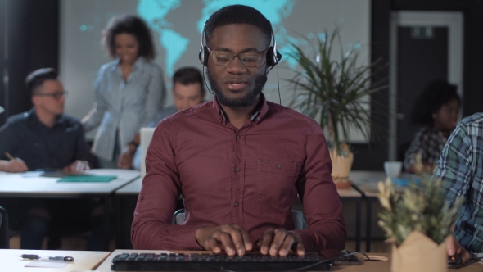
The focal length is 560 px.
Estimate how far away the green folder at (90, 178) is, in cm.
304.5
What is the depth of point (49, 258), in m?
1.284
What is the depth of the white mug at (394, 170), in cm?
320.7
